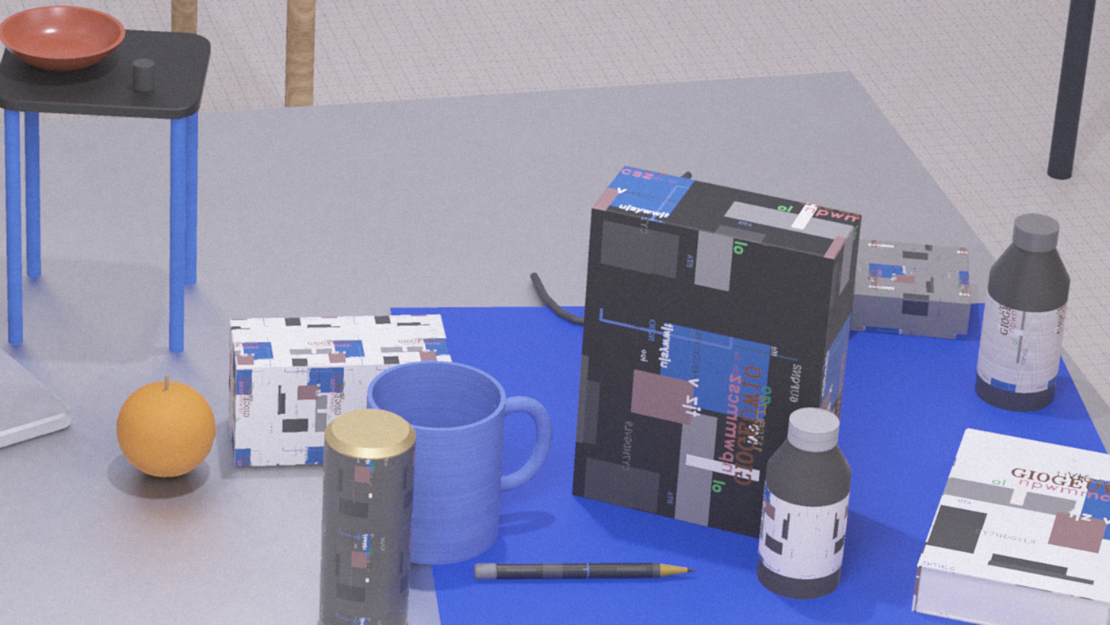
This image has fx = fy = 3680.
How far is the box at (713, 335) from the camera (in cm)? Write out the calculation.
True size: about 21.6 cm
Opposite edges: (693, 523), (729, 187)
Apparent size = sqrt((729 - 693)^2 + (523 - 187)^2) = 338 px
Distance from the camera = focal length * true size / apparent size = 3680 * 21.6 / 338 = 235.2 cm
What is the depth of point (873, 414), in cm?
244.3
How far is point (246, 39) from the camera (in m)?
4.327
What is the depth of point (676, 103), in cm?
284.6
